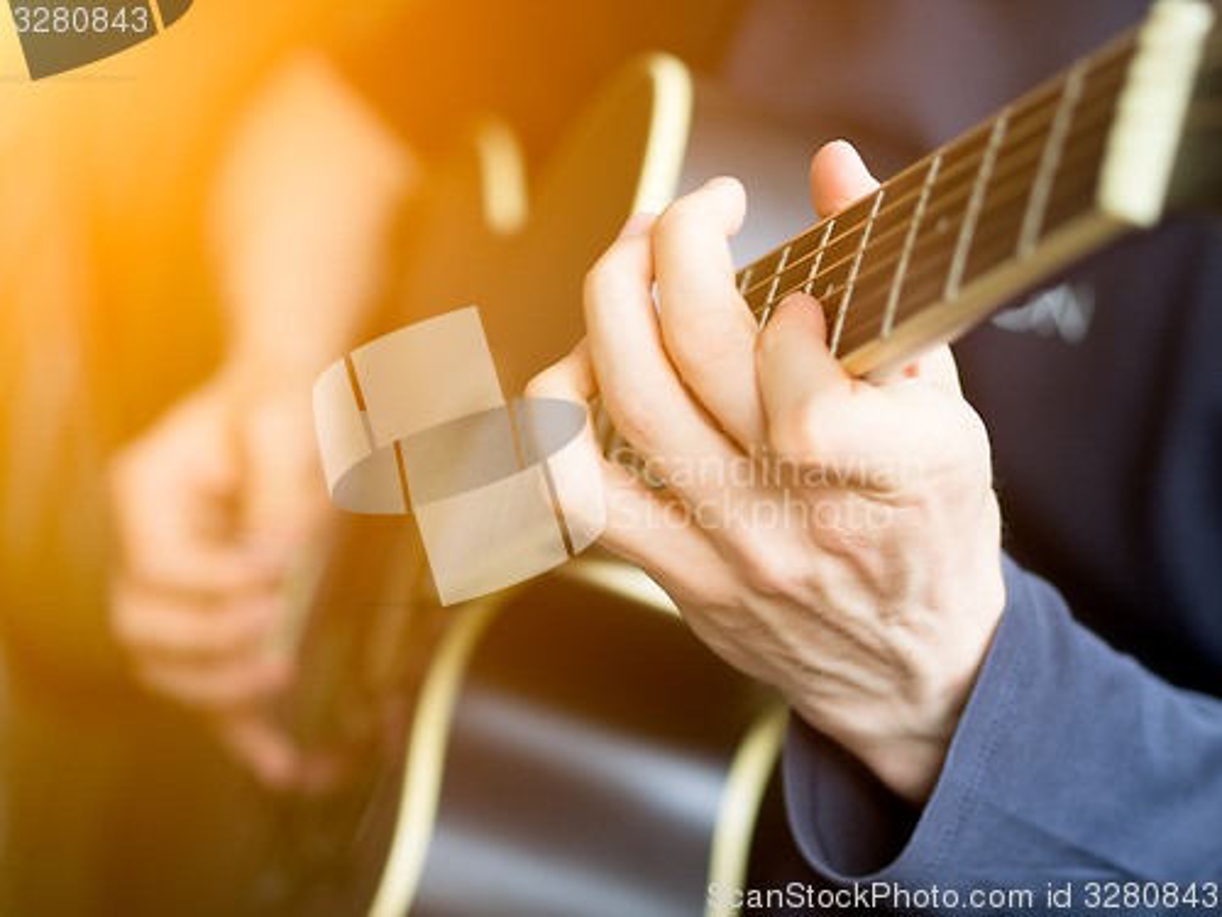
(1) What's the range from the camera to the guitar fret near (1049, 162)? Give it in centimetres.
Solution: About 41.9 cm from the camera.
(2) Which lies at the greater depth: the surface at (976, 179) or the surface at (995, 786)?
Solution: The surface at (995, 786), I'd say.
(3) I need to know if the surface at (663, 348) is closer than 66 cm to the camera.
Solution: yes
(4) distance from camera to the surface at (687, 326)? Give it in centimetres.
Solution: It's roughly 49.0 cm from the lens.
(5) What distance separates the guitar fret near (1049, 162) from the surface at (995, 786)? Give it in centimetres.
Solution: Straight line: 19.7 cm.
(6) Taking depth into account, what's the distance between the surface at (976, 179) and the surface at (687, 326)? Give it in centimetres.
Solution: It's about 8.2 cm.
